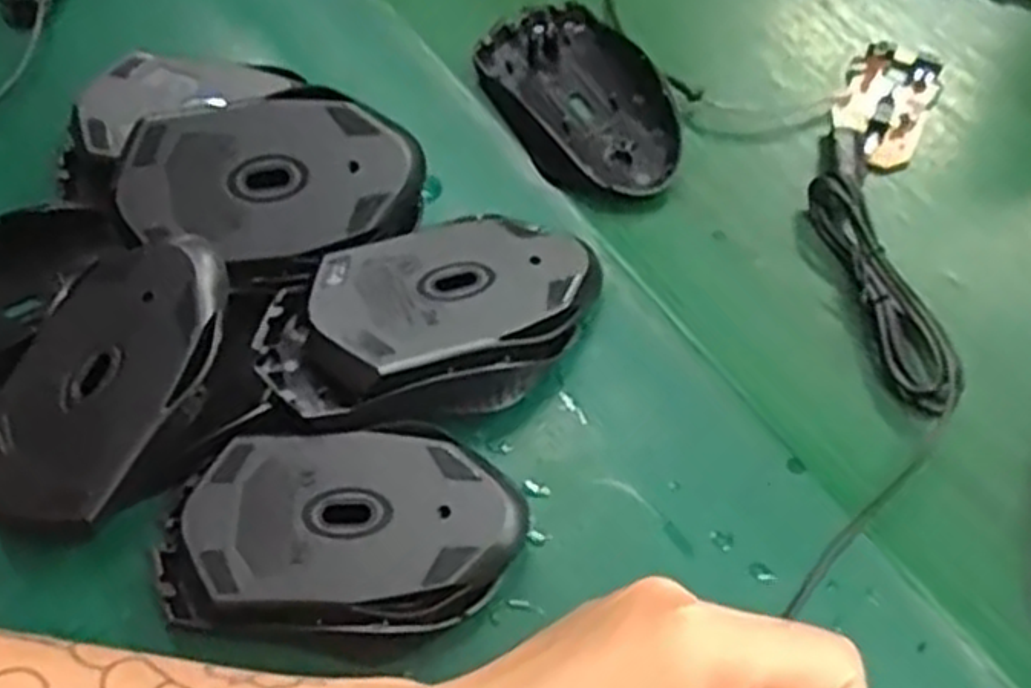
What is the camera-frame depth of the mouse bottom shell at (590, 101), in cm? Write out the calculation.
Edge pixels: (522, 12), (653, 198)
Physical size across the line of sight ~ 10.0 cm
Size in pixels = sqrt((653 - 522)**2 + (198 - 12)**2) = 228 px
Focal length ~ 1020 px
Distance = focal length * physical size / size in pixels = 1020 * 10.0 / 228 = 44.7 cm
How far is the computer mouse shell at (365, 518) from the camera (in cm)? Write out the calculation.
Edge pixels: (163, 530), (527, 530)
Physical size across the line of sight ~ 12.3 cm
Size in pixels = 527 - 163 = 364 px
Distance = focal length * physical size / size in pixels = 1020 * 12.3 / 364 = 34.5 cm
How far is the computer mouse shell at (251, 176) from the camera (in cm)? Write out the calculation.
Edge pixels: (116, 210), (424, 157)
Physical size across the line of sight ~ 11.9 cm
Size in pixels = sqrt((424 - 116)**2 + (210 - 157)**2) = 313 px
Distance = focal length * physical size / size in pixels = 1020 * 11.9 / 313 = 38.8 cm
